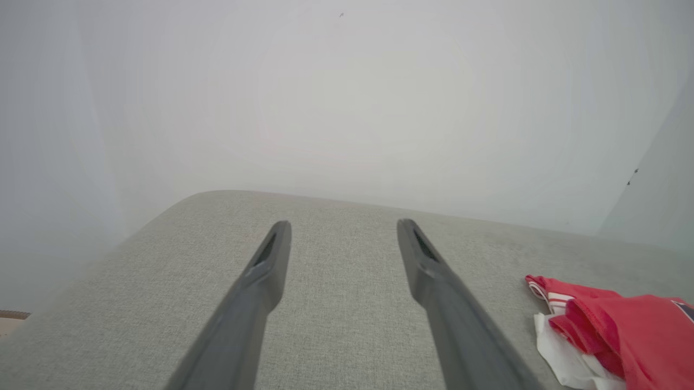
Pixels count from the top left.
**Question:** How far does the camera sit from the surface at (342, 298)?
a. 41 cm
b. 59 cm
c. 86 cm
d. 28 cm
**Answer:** d. 28 cm

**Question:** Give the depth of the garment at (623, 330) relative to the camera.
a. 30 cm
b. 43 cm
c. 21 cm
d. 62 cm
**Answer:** c. 21 cm

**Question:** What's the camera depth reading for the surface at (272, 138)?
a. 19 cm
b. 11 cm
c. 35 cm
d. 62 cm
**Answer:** d. 62 cm

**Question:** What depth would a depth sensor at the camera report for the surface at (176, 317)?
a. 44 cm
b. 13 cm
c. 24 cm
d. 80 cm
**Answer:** c. 24 cm

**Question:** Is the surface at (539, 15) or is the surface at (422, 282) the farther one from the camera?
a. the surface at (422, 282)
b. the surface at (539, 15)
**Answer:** b. the surface at (539, 15)

